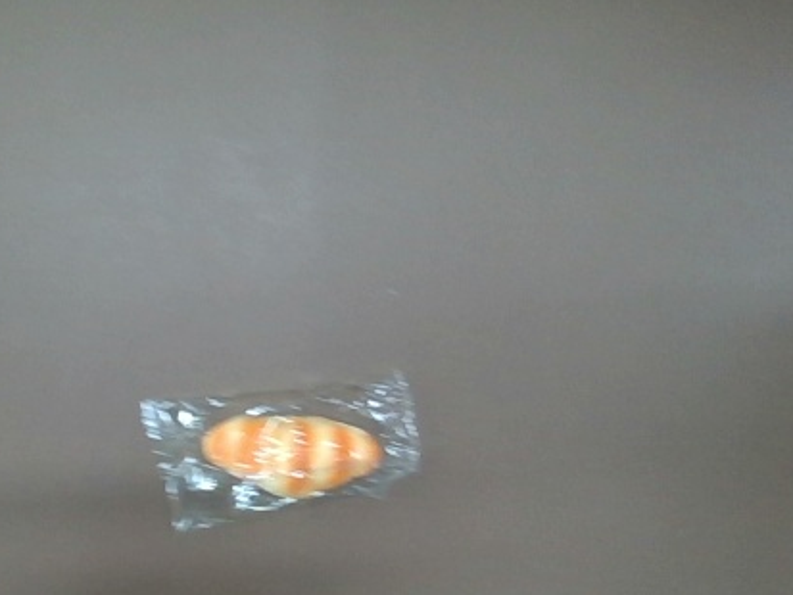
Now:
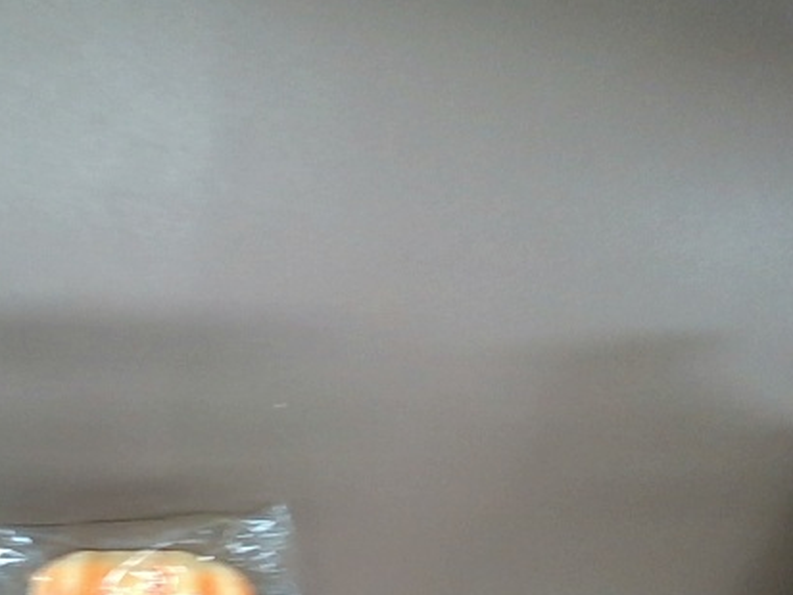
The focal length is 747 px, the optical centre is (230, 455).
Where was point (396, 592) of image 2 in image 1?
[510, 449]
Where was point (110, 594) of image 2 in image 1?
[265, 445]
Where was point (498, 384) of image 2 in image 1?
[582, 258]
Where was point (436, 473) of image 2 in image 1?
[535, 339]
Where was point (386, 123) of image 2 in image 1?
[462, 51]
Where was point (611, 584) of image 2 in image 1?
[718, 442]
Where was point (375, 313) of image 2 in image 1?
[467, 204]
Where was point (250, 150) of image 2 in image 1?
[355, 84]
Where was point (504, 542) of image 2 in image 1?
[605, 401]
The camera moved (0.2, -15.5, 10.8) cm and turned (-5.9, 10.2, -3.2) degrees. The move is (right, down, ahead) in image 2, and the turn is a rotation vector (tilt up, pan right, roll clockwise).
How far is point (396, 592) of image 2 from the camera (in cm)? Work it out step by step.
Match in image 1: (510, 449)
Lens distortion: small
With the camera's turn undone = (510, 449) rotated by (5.9, -10.2, 3.2) degrees = (369, 385)
Shift in y = 385 - 592 = -207 px
Pixels from centre = 385 - 455 = -70 px
Depth = (focal length × move down - pixels from centre × move ahead) / shift = (747 × (-15.5) - (-70) × 10.8) / (-207) = (-11578.5 - (-756)) / (-207) = -10822.5 / (-207) = 52.3 cm
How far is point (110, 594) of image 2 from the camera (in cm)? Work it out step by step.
Match in image 1: (265, 445)
Lens distortion: small
With the camera's turn undone = (265, 445) rotated by (5.9, -10.2, 3.2) degrees = (134, 365)
Shift in y = 365 - 594 = -229 px
Pixels from centre = 365 - 455 = -90 px
Depth = (focal length × move down - pixels from centre × move ahead) / shift = (747 × (-15.5) - (-90) × 10.8) / (-229) = (-11578.5 - (-972)) / (-229) = -10606.5 / (-229) = 46.3 cm
